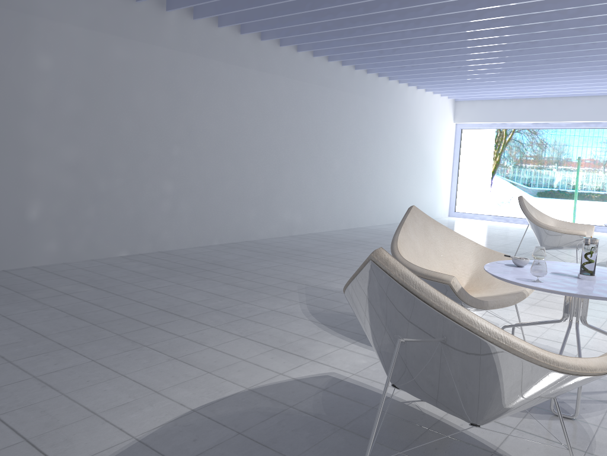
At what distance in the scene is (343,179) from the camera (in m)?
8.14

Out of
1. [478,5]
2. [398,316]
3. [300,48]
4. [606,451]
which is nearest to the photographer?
[398,316]

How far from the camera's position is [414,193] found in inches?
396

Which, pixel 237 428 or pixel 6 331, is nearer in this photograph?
pixel 237 428

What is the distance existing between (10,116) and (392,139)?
20.7 feet

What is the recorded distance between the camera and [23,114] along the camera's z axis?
171 inches

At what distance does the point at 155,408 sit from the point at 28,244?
3.05 meters

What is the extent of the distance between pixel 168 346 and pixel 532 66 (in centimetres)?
678

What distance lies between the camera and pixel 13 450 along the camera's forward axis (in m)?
1.74

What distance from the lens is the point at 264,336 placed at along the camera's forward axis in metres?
3.00

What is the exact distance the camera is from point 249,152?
21.2 ft

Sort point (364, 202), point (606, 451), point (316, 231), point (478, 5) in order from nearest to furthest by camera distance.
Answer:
point (606, 451), point (478, 5), point (316, 231), point (364, 202)

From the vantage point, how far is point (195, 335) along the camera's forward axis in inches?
117

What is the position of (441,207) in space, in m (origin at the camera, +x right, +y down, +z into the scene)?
(2.93, -0.43, 11.14)

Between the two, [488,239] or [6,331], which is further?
[488,239]

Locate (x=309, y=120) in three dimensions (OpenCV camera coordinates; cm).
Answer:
(8, -150, 731)

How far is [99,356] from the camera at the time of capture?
259 cm

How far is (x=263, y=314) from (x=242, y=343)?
1.84 feet

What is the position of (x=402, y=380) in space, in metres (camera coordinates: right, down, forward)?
(0.34, 0.52, 1.78)

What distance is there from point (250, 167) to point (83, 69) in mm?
2319

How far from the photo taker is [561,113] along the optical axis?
983 centimetres

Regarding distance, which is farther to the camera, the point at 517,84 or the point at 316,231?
the point at 517,84

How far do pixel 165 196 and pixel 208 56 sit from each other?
163 centimetres
